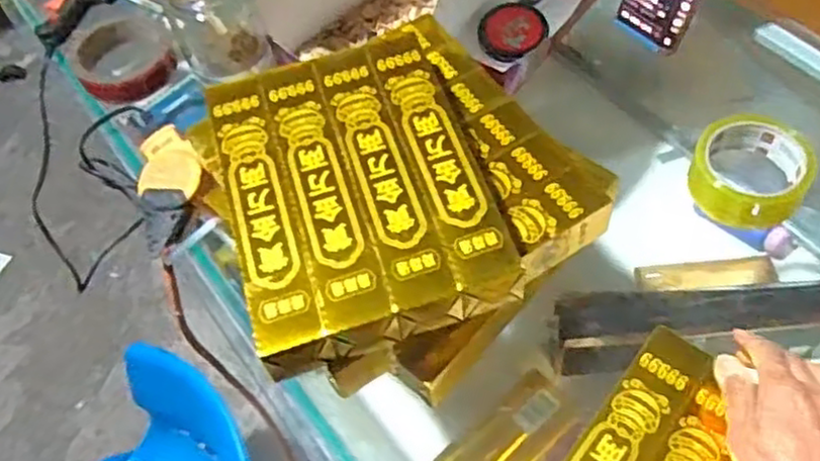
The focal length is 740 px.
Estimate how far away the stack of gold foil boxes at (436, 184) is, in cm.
56.8
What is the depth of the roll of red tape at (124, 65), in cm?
76.6
